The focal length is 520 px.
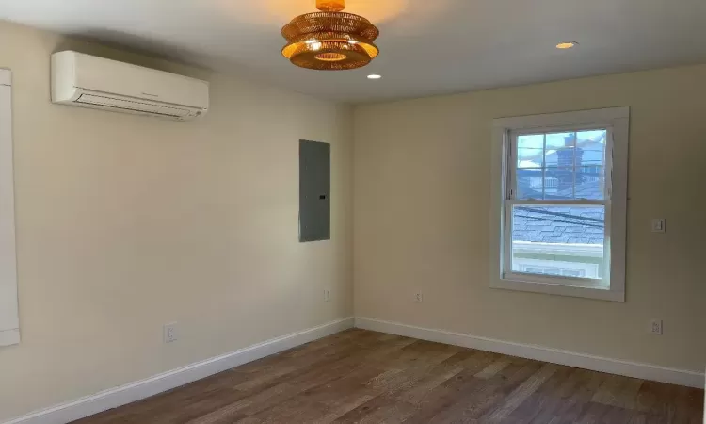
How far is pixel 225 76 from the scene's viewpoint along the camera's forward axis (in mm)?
4016

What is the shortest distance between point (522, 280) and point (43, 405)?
361 centimetres

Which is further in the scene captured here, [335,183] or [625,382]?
[335,183]

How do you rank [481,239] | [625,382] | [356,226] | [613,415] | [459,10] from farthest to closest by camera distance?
[356,226], [481,239], [625,382], [613,415], [459,10]

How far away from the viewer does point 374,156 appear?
5273 mm

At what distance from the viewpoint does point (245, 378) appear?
154 inches

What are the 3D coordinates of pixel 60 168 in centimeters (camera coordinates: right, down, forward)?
(-172, -26, 303)

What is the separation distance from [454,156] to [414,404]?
228 centimetres

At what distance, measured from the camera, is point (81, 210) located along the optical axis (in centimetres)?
313

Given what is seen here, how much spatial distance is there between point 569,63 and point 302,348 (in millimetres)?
3202

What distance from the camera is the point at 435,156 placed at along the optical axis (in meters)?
4.86

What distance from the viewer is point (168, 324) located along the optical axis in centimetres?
365

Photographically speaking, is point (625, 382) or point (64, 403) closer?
point (64, 403)

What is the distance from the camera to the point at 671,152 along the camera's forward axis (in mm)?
3758

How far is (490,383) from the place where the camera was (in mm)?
3828

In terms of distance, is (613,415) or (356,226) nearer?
(613,415)

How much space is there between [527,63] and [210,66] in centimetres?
228

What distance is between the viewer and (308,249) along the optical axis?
16.0 feet

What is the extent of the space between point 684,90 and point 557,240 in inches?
56.6

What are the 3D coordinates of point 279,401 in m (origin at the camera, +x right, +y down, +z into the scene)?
(-0.50, 1.28, 3.46)

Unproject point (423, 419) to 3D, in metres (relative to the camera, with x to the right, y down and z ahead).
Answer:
(0.44, 1.29, 3.20)

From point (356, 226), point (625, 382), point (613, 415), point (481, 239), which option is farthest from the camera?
point (356, 226)

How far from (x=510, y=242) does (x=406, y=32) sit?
7.61ft
